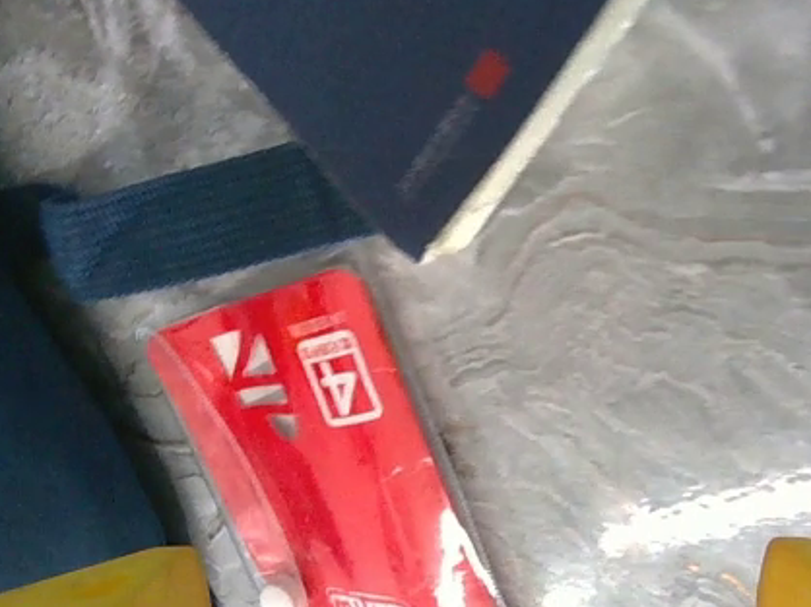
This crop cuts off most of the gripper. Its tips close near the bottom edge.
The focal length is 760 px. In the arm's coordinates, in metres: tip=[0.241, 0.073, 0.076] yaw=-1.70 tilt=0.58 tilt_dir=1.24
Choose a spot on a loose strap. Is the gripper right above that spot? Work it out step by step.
Loose strap: pixel (183, 225)
Going straight down, the gripper lands at: (662, 384)
Offset right in the image: about -0.096 m
Offset up in the image: about 0.026 m
Image right, in the arm's axes = (cos(yaw), sin(yaw)) = (cos(-1.70), sin(-1.70)) = (-0.129, -0.992)
Image up, in the arm's axes = (-sin(yaw), cos(yaw)) = (0.992, -0.129)
Move = offset right * image right + offset up * image up = -0.096 * (-0.129, -0.992) + 0.026 * (0.992, -0.129) = (0.038, 0.092) m
New position = tip + move = (0.241, 0.073) + (0.038, 0.092) = (0.279, 0.165) m
Distance to move = sqrt(0.038^2 + 0.092^2) = 0.100 m
Lined up (within 0.02 m)? 0.100 >= 0.02, so no
